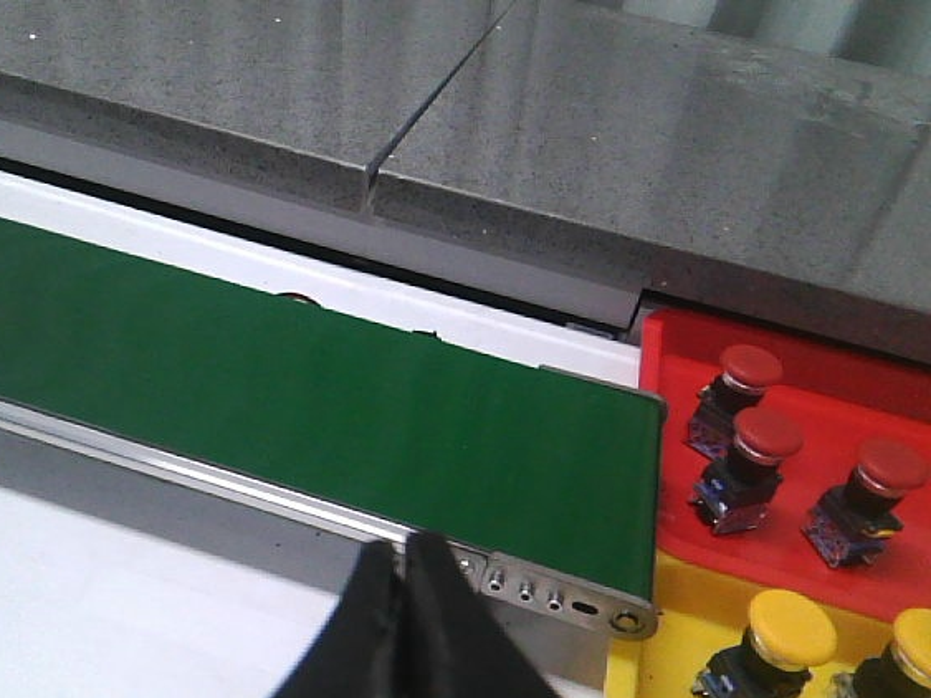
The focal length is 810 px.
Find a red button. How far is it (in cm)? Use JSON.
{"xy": [749, 364], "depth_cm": 51.2}
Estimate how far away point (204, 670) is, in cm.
39.7
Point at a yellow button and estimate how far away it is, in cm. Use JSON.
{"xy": [792, 629], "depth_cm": 36.0}
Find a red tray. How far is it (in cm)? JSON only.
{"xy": [844, 396], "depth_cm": 61.8}
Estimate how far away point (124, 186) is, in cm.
71.7
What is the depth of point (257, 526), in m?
0.469
